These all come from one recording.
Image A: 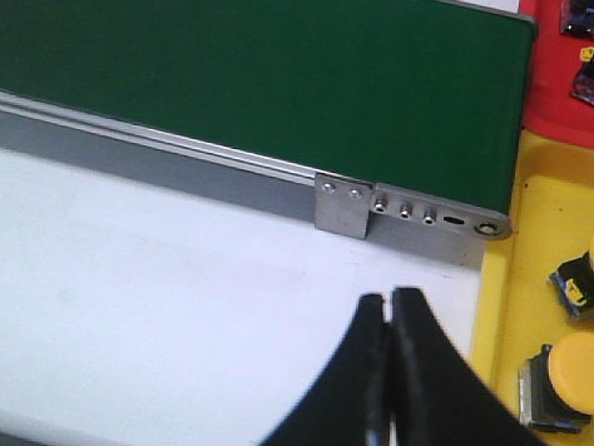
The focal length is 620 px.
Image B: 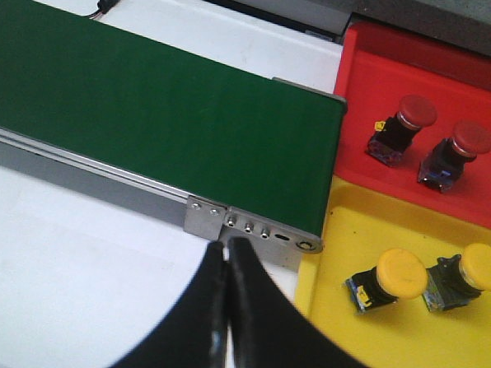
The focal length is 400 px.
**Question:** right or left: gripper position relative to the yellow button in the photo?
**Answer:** Left.

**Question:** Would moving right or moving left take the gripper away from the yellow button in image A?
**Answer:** Left.

